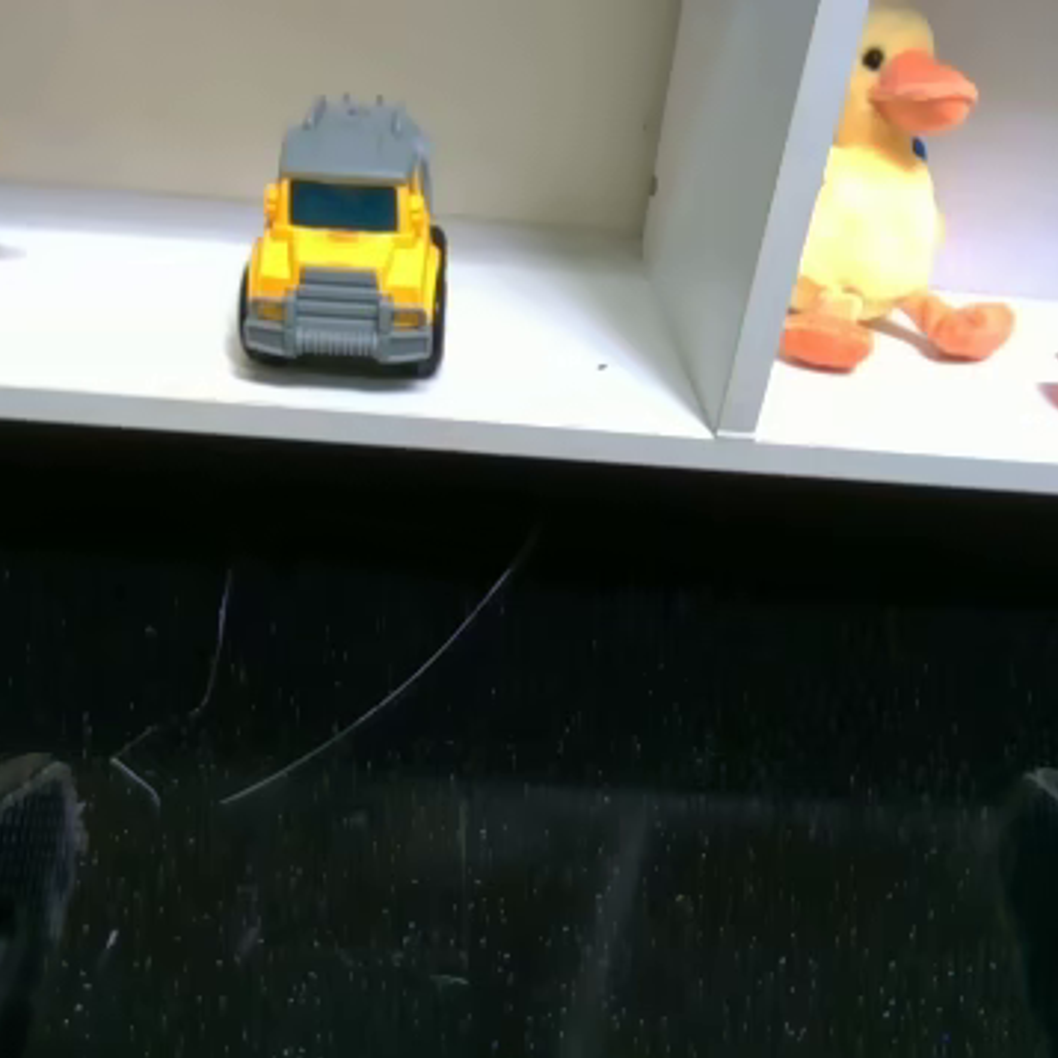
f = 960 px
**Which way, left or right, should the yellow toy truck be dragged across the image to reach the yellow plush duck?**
right

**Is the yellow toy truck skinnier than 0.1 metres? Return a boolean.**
true

